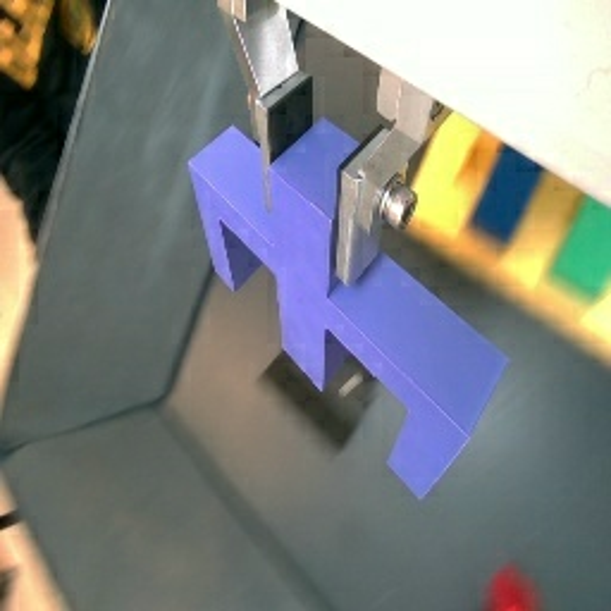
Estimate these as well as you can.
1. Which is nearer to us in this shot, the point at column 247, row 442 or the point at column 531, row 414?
The point at column 531, row 414 sits closer.
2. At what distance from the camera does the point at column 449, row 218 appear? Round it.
That's 14 inches.
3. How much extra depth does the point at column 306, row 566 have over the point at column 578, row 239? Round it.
The point at column 306, row 566 is farther by 7 inches.
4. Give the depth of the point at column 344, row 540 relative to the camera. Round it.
18 inches from the camera.
